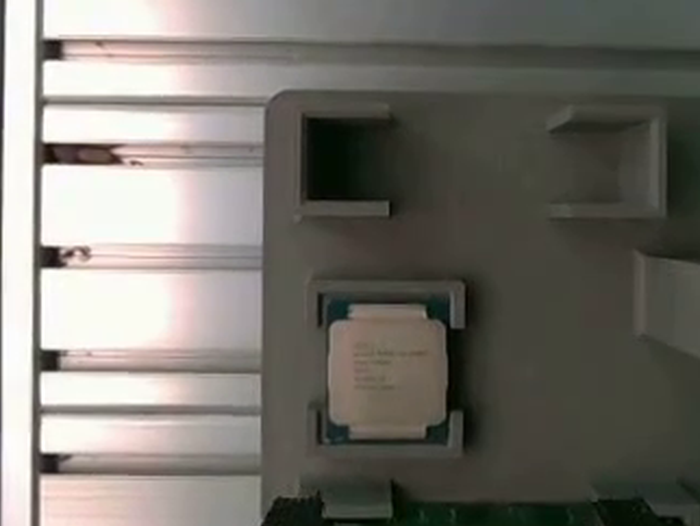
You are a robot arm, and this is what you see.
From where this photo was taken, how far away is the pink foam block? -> This image doesn't seem to have a pink foam block in it.
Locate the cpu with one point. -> [388, 366]
